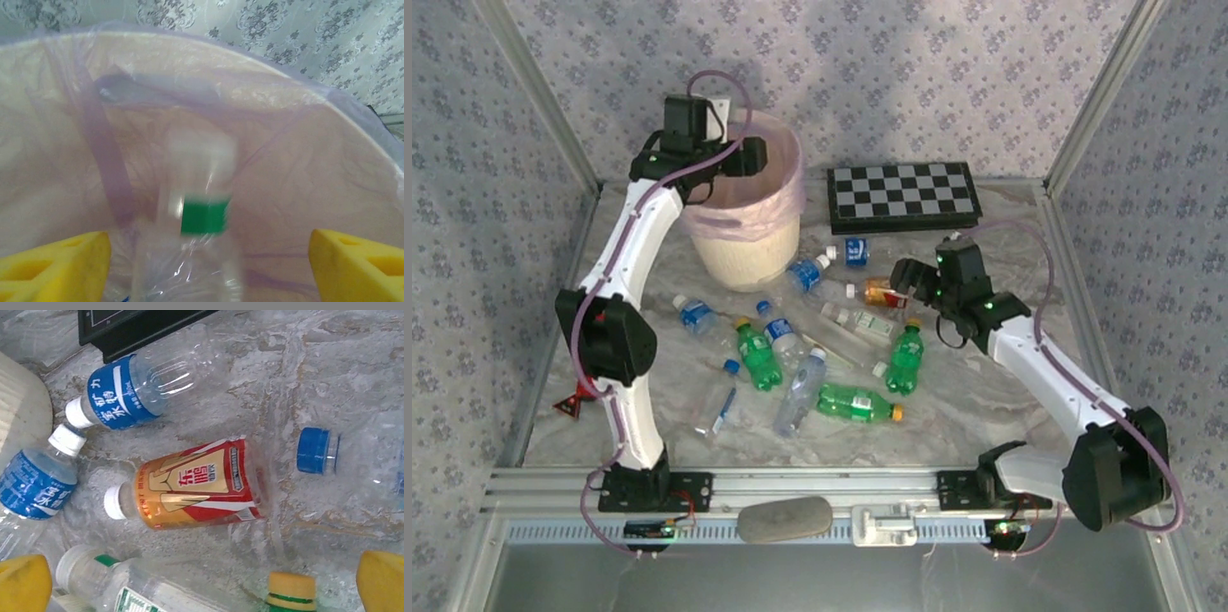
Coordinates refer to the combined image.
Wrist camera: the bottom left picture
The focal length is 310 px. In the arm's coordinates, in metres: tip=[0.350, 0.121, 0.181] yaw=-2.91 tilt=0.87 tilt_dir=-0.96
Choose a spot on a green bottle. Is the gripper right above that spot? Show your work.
Green bottle: at (288, 610)
Spot straight below the gripper: (294, 564)
Offset right in the image ≈ -0.001 m
Offset up in the image ≈ -0.027 m
Image right, in the arm's axes = (cos(yaw), sin(yaw)) = (cos(-2.91), sin(-2.91)) = (-0.973, -0.230)
Image up, in the arm's axes = (-sin(yaw), cos(yaw)) = (0.230, -0.973)
Move = offset right · image right + offset up · image up = -0.001 · (-0.973, -0.230) + (-0.027) · (0.230, -0.973) = (-0.005, 0.027) m
Goal = tip + move = (0.350, 0.121) + (-0.005, 0.027) = (0.345, 0.148) m
Distance to move = √((-0.005)² + 0.027²) = 0.027 m
Lined up (within 0.02 m)? 0.027 ≥ 0.02, so no
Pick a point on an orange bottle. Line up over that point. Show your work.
Orange bottle: at (196, 490)
Spot straight below the gripper: (294, 564)
Offset right in the image ≈ -0.051 m
Offset up in the image ≈ 0.050 m
Image right, in the arm's axes = (cos(yaw), sin(yaw)) = (cos(-2.91), sin(-2.91)) = (-0.973, -0.230)
Image up, in the arm's axes = (-sin(yaw), cos(yaw)) = (0.230, -0.973)
Move = offset right · image right + offset up · image up = -0.051 · (-0.973, -0.230) + 0.050 · (0.230, -0.973) = (0.061, -0.037) m
Goal = tip + move = (0.350, 0.121) + (0.061, -0.037) = (0.411, 0.084) m
Distance to move = √(0.061² + (-0.037)²) = 0.071 m
Lined up before moving (within 0.02 m)? 0.071 ≥ 0.02, so no
